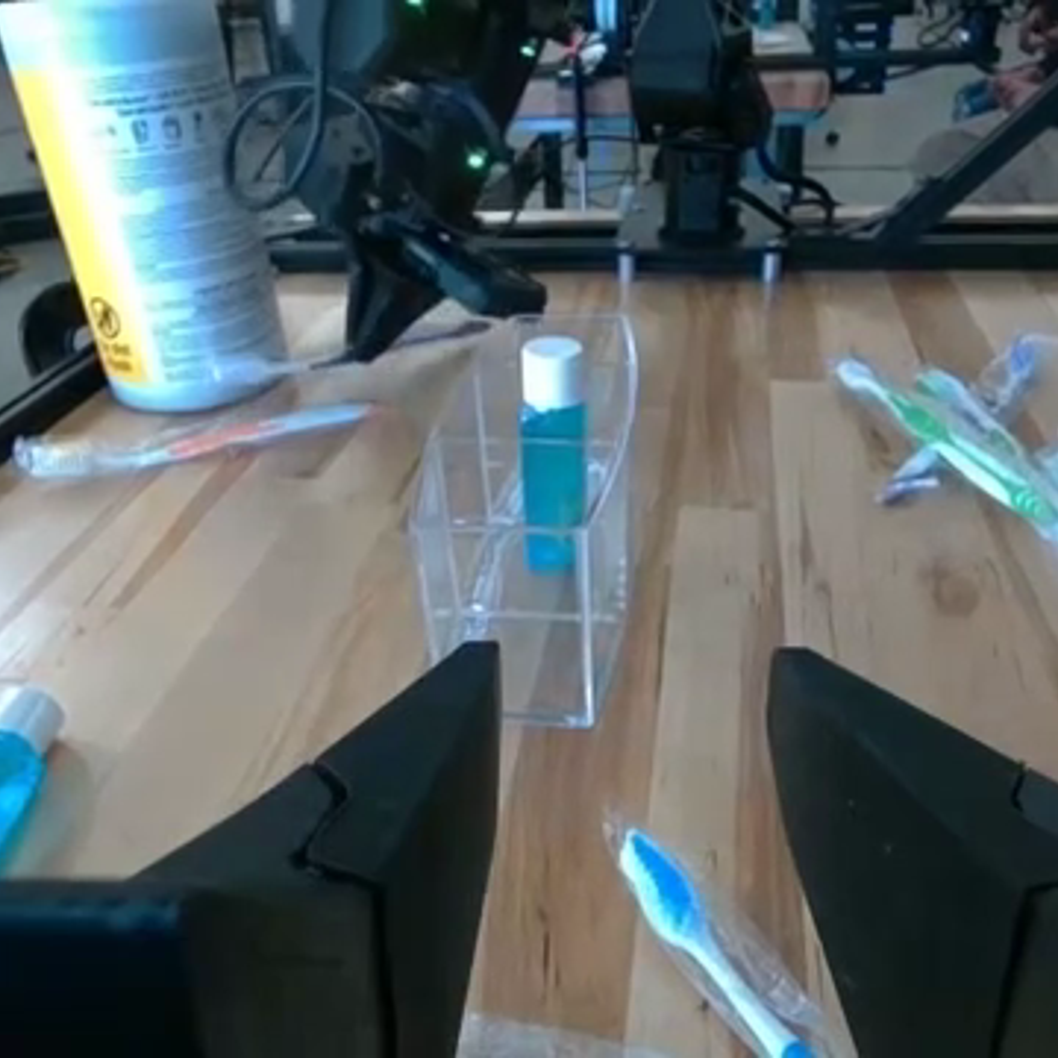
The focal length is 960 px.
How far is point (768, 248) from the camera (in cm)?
69.2
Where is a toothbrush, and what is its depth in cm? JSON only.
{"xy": [662, 886], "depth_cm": 24.7}
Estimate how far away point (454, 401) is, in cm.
53.3
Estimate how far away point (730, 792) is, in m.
0.289
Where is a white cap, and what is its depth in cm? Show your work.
Pixel: (551, 354)
Edge pixels: (552, 336), (552, 409)
Size in pixels = 409 - 336 = 73 px
Actual size ≈ 2.9 cm
Depth = focal length × actual size / size in pixels = 960 × 2.9 / 73 = 38.1 cm
